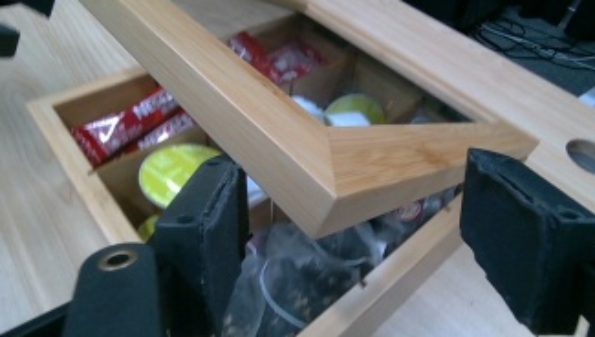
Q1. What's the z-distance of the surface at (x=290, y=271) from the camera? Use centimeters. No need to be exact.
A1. ~20 centimeters.

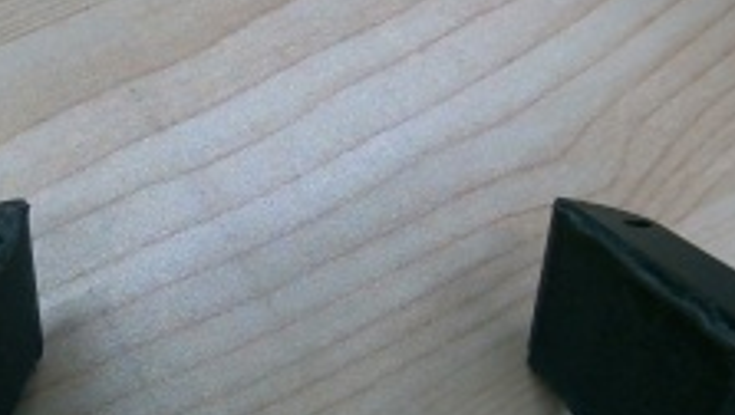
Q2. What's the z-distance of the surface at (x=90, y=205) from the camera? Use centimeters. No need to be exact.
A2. ~11 centimeters.

